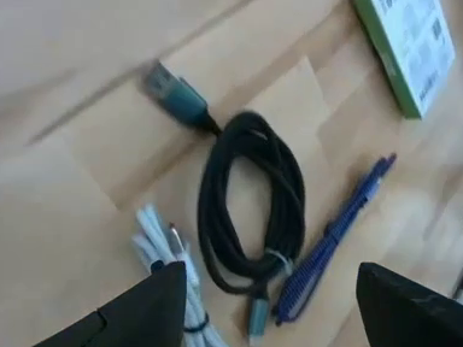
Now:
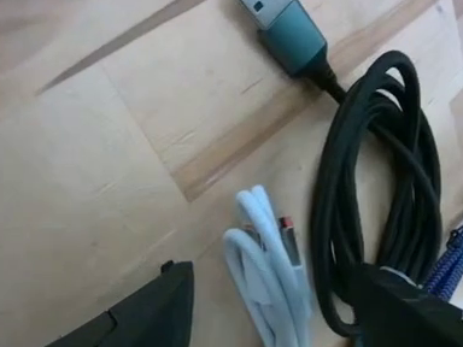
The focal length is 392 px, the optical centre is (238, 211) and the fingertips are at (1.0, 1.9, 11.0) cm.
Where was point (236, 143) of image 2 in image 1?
[152, 171]
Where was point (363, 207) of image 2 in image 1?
[250, 208]
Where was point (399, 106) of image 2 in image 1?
[267, 139]
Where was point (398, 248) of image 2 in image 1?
[277, 236]
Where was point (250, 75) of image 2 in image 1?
[158, 126]
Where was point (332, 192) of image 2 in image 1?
[206, 204]
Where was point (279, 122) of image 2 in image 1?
[181, 154]
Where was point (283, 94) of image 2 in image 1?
[182, 136]
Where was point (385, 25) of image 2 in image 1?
[257, 82]
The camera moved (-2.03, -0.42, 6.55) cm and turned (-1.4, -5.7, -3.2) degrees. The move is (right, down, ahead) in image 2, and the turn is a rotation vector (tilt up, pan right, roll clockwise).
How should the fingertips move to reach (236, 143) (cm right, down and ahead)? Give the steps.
In image 1: (152, 171)
Lens distortion: small
Without the rotation = (152, 171) rotated by (1.4, 5.7, 3.2) degrees = (195, 158)
Disparity in x = 195 − 236 = -41 px
Pixels from centre = 195 − 238 = -43 px
Depth = (focal length × move right − pixels from centre × move ahead) / disparity = (392 × (-2.03) − (-43) × 6.55) / (-41) = (-795.76 − (-281.65)) / (-41) = -514.11 / (-41) = 12.5 cm
Right of the camera = (x − centre x) × depth / focal length = (236 − 238) × 12.5 / 392 = -0.1 cm
Down from the camera = (y − centre y) × depth / focal length = (143 − 211) × 12.5 / 392 = -2.2 cm
From the fingertips = (right, down, depth) − fingertips = (-0.1, -2.2, 12.5) − (1.0, 1.9, 11.0) = (-1.1, -4.1, 1.5) cm
Between the fingers? no
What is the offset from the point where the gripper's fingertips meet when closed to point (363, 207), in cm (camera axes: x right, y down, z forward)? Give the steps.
In image 1: (250, 208)
Lens distortion: small
Without the rotation = (250, 208) rotated by (1.4, 5.7, 3.2) degrees = (290, 200)
Disparity in x = 290 − 363 = -73 px
Pixels from centre = 290 − 238 = 52 px
Depth = (focal length × move right − pixels from centre × move ahead) / disparity = (392 × (-2.03) − 52 × 6.55) / (-73) = (-795.76 − 340.6) / (-73) = -1136.36 / (-73) = 15.6 cm
Right of the camera = (x − centre x) × depth / focal length = (363 − 238) × 15.6 / 392 = 5.0 cm
Down from the camera = (y − centre y) × depth / focal length = (207 − 211) × 15.6 / 392 = -0.2 cm
From the fingertips = (right, down, depth) − fingertips = (5.0, -0.2, 15.6) − (1.0, 1.9, 11.0) = (4.0, -2.1, 4.6) cm
Between the fingers? no
